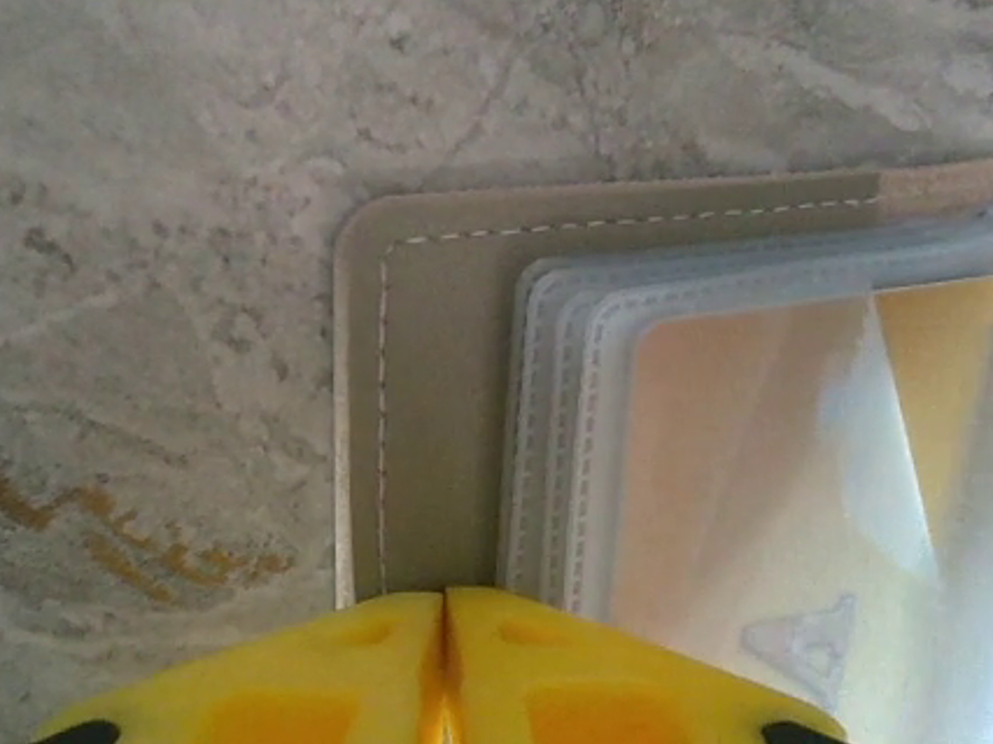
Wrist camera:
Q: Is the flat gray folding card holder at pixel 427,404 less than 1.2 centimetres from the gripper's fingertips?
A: no
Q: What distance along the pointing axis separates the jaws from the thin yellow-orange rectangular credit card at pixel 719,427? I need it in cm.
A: 0.8 centimetres
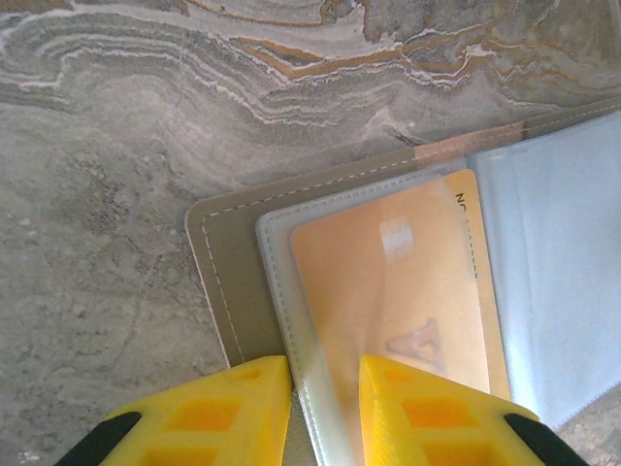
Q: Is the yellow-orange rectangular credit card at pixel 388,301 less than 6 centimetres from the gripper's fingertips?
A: yes
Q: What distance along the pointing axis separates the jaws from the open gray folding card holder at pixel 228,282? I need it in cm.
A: 0.6 centimetres
